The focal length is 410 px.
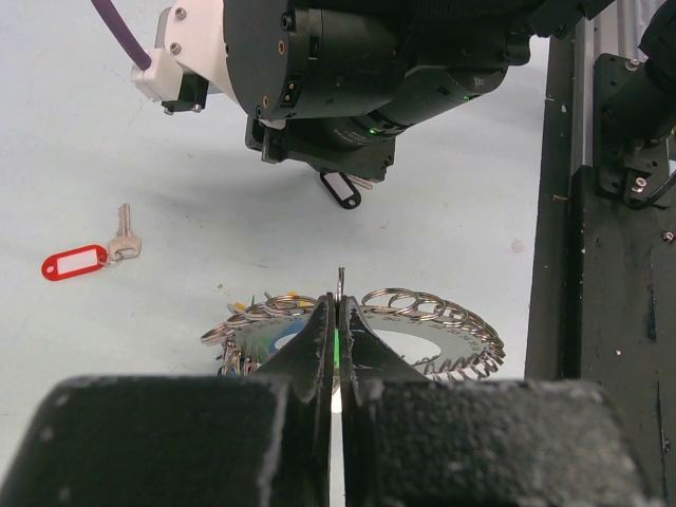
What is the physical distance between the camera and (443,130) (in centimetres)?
41.5

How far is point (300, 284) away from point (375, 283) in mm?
61

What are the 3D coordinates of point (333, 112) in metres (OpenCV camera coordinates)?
(-0.003, -0.059, 0.170)

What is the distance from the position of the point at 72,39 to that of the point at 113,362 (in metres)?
0.352

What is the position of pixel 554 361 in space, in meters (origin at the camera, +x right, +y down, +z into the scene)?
(0.171, 0.085, 0.330)

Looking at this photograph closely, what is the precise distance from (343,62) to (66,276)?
0.944 feet

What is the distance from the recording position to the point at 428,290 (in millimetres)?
340

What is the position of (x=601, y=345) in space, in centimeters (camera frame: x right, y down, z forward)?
(21.0, 7.2, 33.0)

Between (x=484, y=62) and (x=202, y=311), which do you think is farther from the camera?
(x=202, y=311)

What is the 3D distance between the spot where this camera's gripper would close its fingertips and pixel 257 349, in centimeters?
6.8

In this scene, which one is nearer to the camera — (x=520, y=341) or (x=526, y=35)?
(x=526, y=35)

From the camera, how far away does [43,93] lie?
395 millimetres

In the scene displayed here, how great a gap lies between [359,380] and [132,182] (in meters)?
0.353

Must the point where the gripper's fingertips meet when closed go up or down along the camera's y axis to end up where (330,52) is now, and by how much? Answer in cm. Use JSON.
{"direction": "up", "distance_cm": 9.0}

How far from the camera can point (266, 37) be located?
14.9 cm

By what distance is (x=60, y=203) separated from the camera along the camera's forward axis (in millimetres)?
347

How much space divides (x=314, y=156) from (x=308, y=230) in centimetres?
11.0

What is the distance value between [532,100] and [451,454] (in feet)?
1.622

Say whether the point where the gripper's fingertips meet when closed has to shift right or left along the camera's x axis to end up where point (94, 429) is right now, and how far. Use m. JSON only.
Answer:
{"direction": "left", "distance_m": 0.018}

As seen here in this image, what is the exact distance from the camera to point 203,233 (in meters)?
0.346

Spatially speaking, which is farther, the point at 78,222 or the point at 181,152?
the point at 181,152

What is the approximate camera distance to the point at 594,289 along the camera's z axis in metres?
0.351

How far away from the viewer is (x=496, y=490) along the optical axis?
3.0 centimetres

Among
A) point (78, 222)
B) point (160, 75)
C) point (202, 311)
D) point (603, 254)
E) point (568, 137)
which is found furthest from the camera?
point (568, 137)

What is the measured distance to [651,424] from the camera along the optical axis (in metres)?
0.305

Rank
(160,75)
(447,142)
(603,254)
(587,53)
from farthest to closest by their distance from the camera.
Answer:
(587,53) > (447,142) > (603,254) > (160,75)

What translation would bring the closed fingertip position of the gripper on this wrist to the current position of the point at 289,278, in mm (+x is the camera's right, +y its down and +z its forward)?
(-40, 0, 185)
